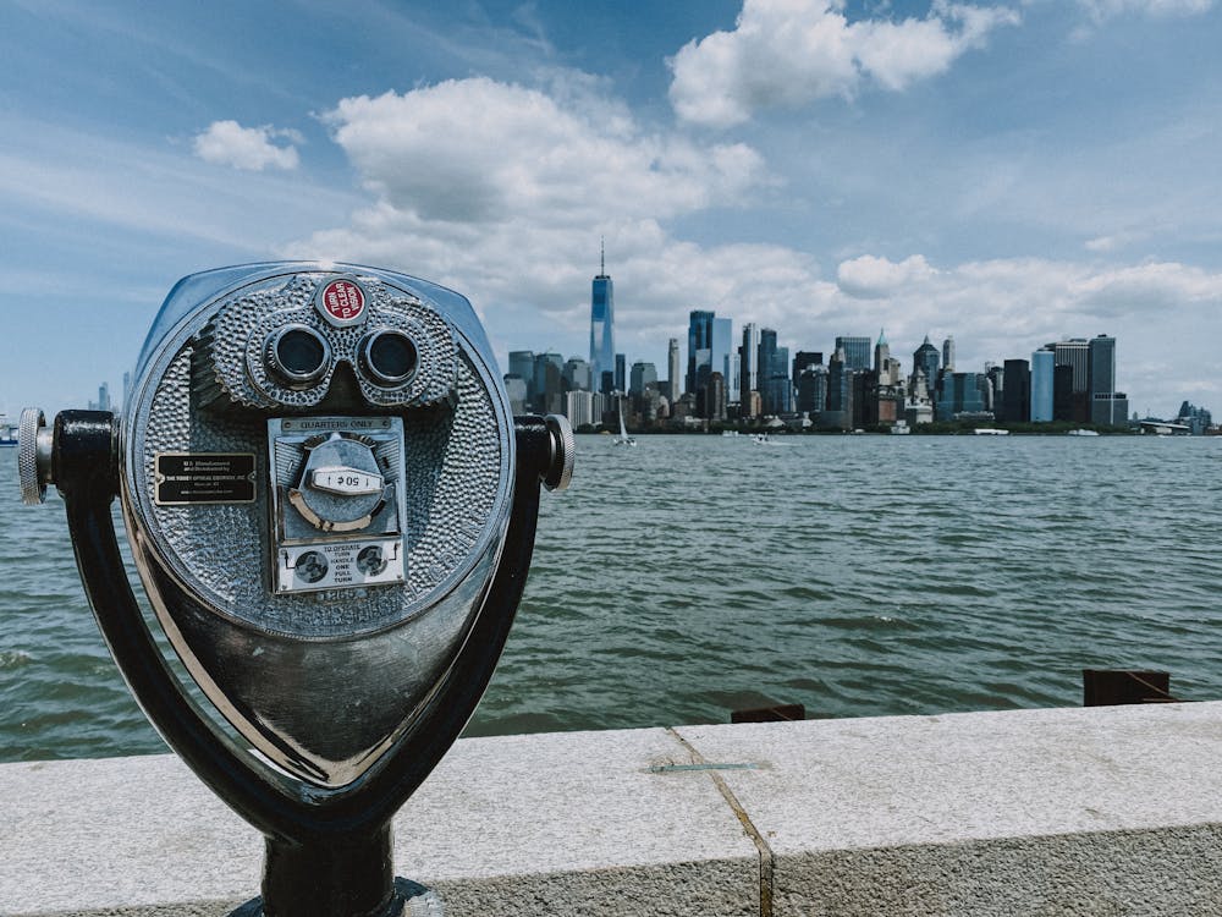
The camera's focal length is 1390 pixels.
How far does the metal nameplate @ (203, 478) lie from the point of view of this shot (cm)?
roughly 137.8 cm
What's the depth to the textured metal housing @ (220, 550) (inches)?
roughly 54.4 in
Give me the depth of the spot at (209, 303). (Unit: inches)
roughly 55.2 in
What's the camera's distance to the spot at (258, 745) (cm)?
roughly 143.5 cm
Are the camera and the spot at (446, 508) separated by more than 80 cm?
yes
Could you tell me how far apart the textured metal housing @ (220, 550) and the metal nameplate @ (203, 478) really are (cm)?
roughly 7.3 cm
